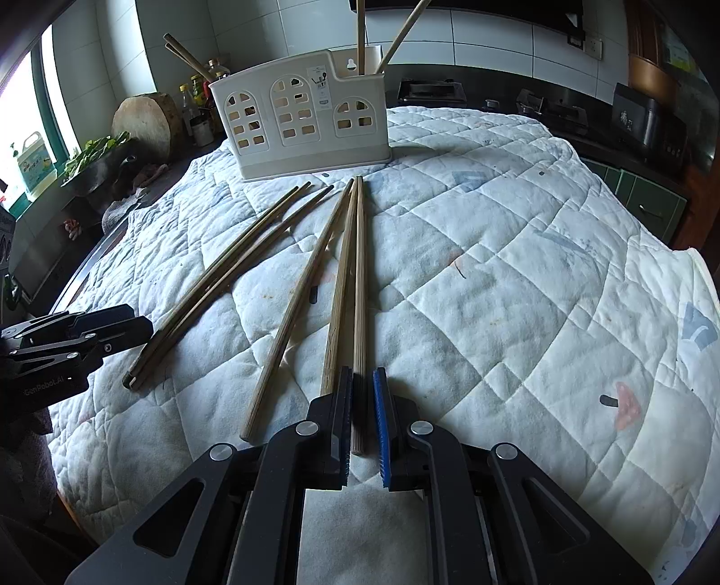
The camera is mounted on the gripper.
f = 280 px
Q1. Compare the depth of the point at x=281, y=119 and the point at x=530, y=295; which is closer to the camera?
A1. the point at x=530, y=295

Q2. Compare the depth of the point at x=494, y=394 and the point at x=182, y=371; which is closer to the camera?
A2. the point at x=494, y=394

Q3. Compare the depth of the point at x=162, y=430 and the point at x=406, y=94; which is closer to the camera?
A3. the point at x=162, y=430

